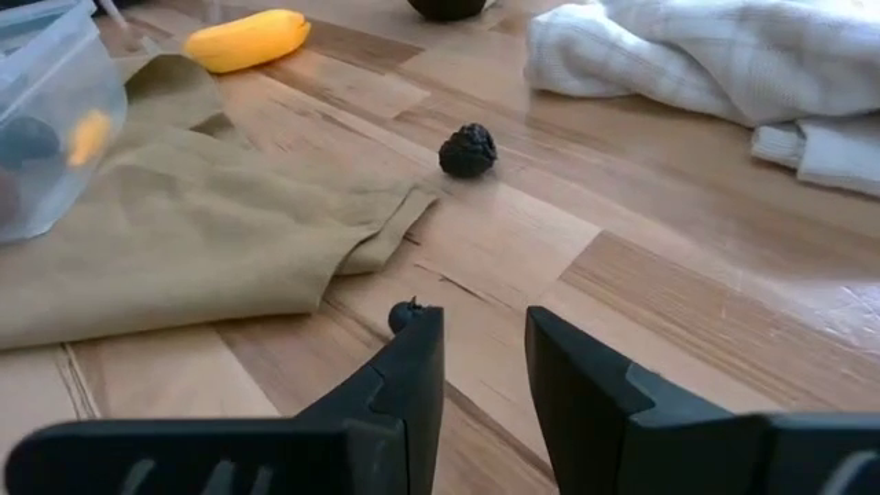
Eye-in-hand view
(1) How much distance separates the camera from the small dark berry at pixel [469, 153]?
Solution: 204 mm
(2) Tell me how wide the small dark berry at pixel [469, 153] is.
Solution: 26 mm
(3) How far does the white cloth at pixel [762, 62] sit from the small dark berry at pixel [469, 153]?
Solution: 127 mm
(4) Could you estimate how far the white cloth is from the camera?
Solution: 183 mm
